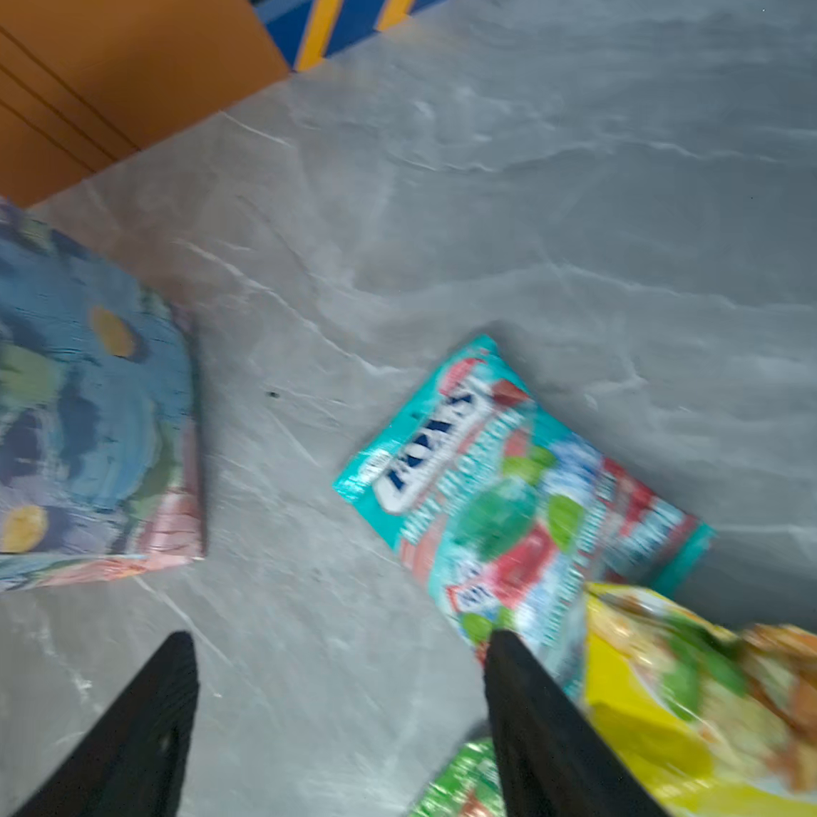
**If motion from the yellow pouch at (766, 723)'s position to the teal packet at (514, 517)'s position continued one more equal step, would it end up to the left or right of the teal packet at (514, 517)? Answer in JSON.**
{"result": "left"}

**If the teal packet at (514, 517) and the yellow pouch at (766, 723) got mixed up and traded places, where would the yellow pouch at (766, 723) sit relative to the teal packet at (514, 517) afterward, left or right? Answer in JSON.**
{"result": "left"}

